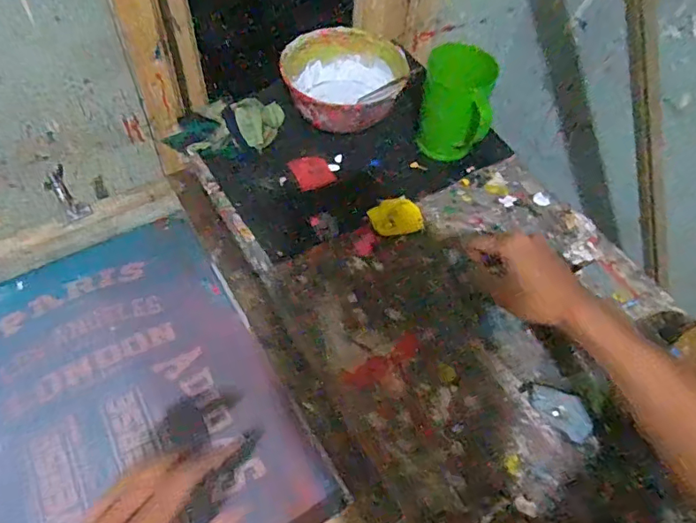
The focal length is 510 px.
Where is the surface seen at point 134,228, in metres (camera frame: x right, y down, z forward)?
(-0.254, -0.039, 0.603)

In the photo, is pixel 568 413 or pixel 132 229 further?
pixel 132 229

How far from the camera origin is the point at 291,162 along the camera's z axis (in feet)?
2.219

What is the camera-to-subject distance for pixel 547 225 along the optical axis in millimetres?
636

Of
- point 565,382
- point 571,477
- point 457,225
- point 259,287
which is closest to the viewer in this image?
point 571,477

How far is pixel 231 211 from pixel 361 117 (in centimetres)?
22.0

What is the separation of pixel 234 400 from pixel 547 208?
0.447 meters

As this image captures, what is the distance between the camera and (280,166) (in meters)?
0.670

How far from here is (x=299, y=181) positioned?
674 mm

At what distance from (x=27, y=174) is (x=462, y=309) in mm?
578

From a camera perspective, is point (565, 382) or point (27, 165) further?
point (27, 165)

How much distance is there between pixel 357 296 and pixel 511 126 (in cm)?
35.5

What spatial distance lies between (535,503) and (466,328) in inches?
6.97

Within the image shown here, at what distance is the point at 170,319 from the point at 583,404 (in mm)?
437

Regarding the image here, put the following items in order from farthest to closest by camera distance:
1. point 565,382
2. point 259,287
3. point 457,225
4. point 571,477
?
point 457,225, point 259,287, point 565,382, point 571,477

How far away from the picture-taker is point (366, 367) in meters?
0.529

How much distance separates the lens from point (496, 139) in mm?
709

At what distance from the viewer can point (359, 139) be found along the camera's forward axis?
700 mm

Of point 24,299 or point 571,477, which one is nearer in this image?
point 571,477

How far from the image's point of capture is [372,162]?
27.52 inches

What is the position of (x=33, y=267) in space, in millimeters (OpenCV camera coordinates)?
(-363, 7, 585)

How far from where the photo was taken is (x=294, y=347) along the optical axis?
531mm

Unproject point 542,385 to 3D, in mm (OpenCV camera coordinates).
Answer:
(199, 127, 519)
